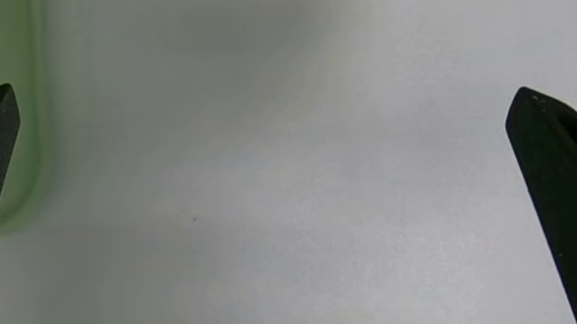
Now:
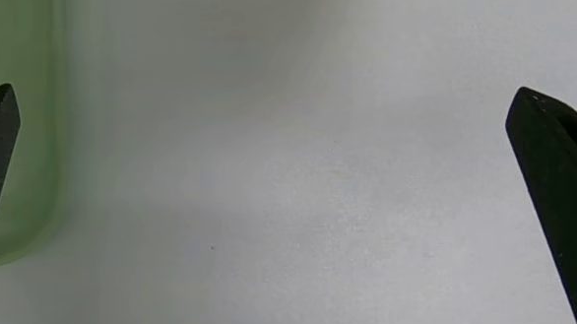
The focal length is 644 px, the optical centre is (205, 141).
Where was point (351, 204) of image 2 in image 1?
[342, 207]
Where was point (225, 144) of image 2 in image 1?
[215, 144]
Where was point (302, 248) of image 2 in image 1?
[292, 252]
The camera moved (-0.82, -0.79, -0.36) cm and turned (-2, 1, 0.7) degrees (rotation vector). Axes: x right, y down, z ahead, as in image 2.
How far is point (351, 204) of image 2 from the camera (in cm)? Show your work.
Same point in image 1: (342, 207)
Lens distortion: small
Corrected for the turn = (342, 207) rotated by (2, -1, -0.7) degrees = (331, 183)
Parallax in y = 183 - 204 = -21 px
Pixels from centre = 183 - 141 = 42 px
Depth = (focal length * move down - pixels from centre * move ahead) / parallax = (644 * (-0.79) - 42 * (-0.36)) / (-21) = (-508.76 - (-15.12)) / (-21) = -493.64 / (-21) = 23.5 cm
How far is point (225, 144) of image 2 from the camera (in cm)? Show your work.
Same point in image 1: (215, 144)
Lens distortion: small
Corrected for the turn = (215, 144) rotated by (2, -1, -0.7) degrees = (204, 121)
Parallax in y = 121 - 144 = -23 px
Pixels from centre = 121 - 141 = -20 px
Depth = (focal length * move down - pixels from centre * move ahead) / parallax = (644 * (-0.79) - (-20) * (-0.36)) / (-23) = (-508.76 - 7.2) / (-23) = -515.96 / (-23) = 22.4 cm
